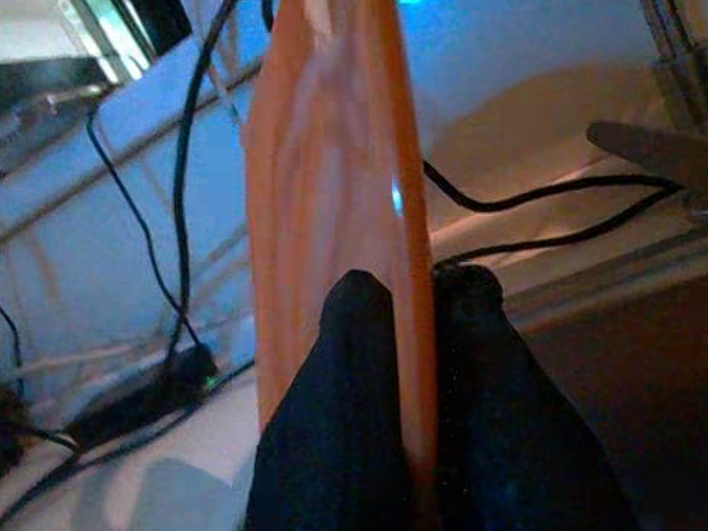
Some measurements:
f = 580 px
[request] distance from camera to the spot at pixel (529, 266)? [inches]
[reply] 14.3 inches
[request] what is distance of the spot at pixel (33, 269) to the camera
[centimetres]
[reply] 53.1 centimetres
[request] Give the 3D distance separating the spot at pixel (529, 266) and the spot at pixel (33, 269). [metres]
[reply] 0.444 metres
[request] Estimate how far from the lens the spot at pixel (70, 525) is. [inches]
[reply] 15.6 inches
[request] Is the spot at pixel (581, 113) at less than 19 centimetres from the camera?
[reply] no
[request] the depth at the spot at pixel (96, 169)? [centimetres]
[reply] 44.3 centimetres
